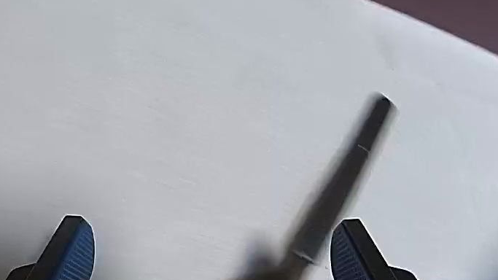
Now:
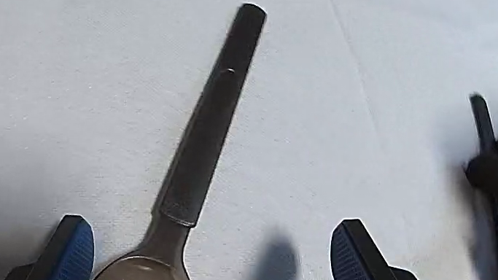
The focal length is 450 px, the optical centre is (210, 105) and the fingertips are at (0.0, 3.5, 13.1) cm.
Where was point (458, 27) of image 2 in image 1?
out of view
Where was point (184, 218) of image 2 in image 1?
[312, 256]
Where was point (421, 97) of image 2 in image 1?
out of view
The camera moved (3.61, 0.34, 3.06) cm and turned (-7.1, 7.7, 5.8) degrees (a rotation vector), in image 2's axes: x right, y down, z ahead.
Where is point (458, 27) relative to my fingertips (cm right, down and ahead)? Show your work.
In image 1: out of view, so can't triangulate
Depth by eye ~ 26.2 cm
Right of the camera ~ 16.4 cm
Down from the camera ~ -5.2 cm
Offset = (right, down, depth) - fingertips = (16.4, -5.2, 26.2) - (0.0, 3.5, 13.1) = (16.4, -8.7, 13.1) cm
Between the fingers? no
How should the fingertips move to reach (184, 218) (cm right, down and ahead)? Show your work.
In image 1: (312, 256)
Lens distortion: too large to triangulate
Depth by eye ~ 13.1 cm
Right of the camera = (x - centre x) * depth / focal length = (184 - 210) * 13.1 / 450 = -0.8 cm
Down from the camera = (y - centre y) * depth / focal length = (218 - 105) * 13.1 / 450 = 3.3 cm
Offset = (right, down, depth) - fingertips = (-0.8, 3.3, 13.1) - (0.0, 3.5, 13.1) = (-0.8, -0.2, 0.0) cm
Between the fingers? yes
